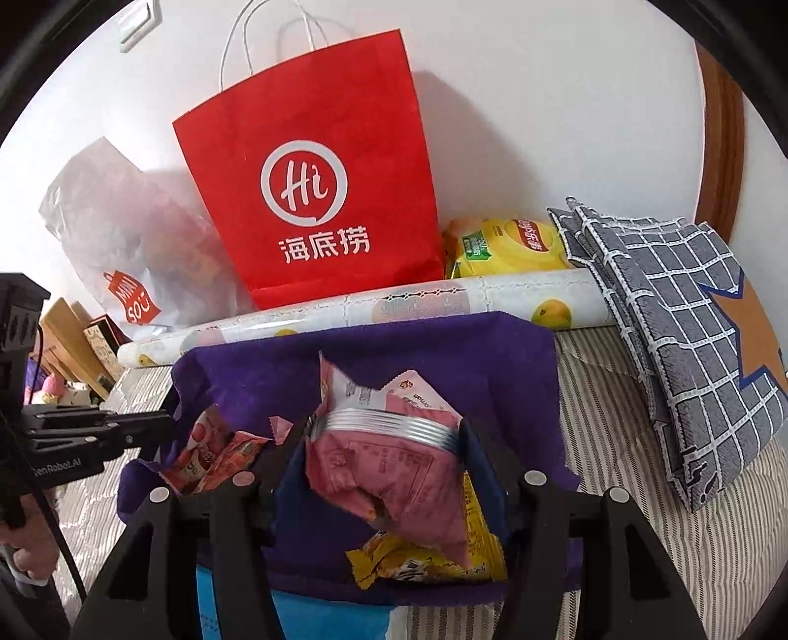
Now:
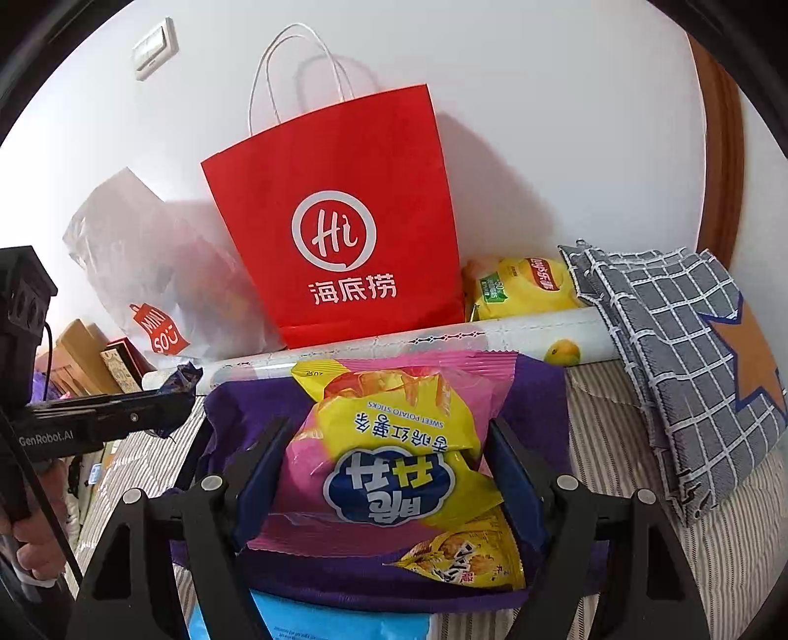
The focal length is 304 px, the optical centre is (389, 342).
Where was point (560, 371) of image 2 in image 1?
[549, 335]
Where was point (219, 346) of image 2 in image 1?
[190, 312]
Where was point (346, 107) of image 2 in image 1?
[317, 55]
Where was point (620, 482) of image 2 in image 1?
[617, 459]
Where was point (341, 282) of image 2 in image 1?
[312, 237]
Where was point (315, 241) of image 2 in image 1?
[285, 195]
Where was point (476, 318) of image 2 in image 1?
[456, 275]
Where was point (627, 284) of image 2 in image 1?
[621, 244]
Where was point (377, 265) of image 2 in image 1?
[349, 218]
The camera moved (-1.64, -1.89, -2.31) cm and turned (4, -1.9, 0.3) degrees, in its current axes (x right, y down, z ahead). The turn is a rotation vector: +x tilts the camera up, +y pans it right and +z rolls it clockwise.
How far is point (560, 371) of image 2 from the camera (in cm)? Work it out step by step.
Match in image 1: (549, 335)
Lens distortion: too large to triangulate
Depth by eye ≈ 24.7 cm
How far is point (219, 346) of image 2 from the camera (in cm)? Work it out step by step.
Match in image 1: (190, 312)
Lens distortion: too large to triangulate
Depth by eye ≈ 34.9 cm
